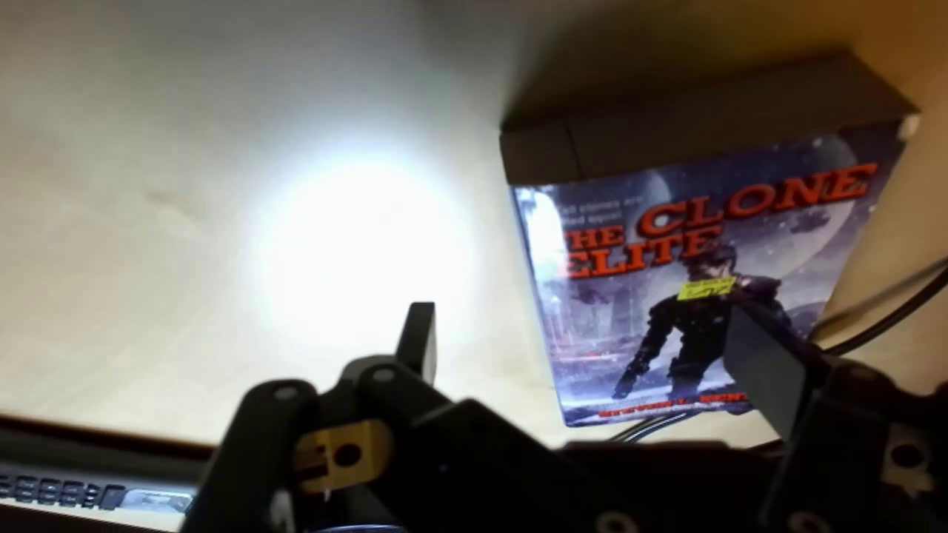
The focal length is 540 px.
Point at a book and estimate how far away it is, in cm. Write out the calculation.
Position in the image: (669, 232)
Opposite edges: (535, 290), (869, 215)
Span in the image = sqrt((869 - 535)**2 + (290 - 215)**2) = 342 px
True span ~ 10.2 cm
Distance from the camera = focal length * true span / span in the image = 540 * 10.2 / 342 = 16.1 cm
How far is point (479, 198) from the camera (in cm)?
19.0
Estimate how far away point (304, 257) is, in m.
0.21
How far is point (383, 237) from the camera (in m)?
0.20
